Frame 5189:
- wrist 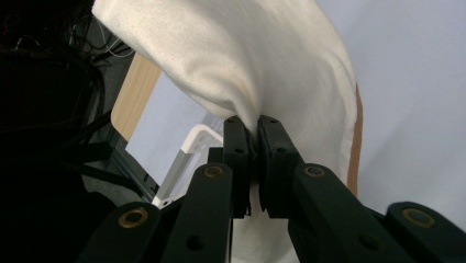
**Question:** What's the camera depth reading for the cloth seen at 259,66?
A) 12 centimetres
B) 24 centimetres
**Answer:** A)

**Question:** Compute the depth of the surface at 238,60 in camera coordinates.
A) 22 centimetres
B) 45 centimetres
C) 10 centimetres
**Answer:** C)

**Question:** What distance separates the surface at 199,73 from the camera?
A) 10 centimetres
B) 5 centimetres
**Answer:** A)

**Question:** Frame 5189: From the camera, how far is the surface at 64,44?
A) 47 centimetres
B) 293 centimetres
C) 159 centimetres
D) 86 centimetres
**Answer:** C)

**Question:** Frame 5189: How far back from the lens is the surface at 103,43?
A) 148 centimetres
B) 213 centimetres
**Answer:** A)

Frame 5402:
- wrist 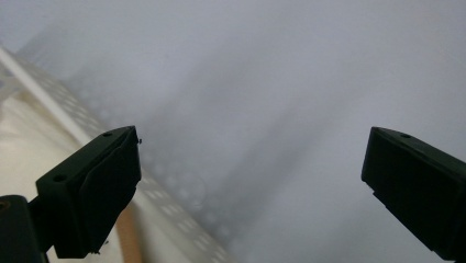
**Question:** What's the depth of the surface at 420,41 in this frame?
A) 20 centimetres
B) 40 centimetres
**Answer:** A)

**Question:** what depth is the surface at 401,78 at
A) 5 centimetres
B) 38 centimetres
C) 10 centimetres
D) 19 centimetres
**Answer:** D)

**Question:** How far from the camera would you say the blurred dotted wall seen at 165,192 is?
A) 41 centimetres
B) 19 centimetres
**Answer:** B)

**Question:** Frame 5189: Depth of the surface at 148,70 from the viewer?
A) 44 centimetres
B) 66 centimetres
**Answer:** A)

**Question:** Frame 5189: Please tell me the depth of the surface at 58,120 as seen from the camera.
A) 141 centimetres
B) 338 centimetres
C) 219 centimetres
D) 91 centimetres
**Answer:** A)

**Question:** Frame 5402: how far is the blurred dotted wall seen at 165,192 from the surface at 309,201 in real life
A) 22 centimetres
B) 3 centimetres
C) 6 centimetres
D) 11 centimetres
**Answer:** D)

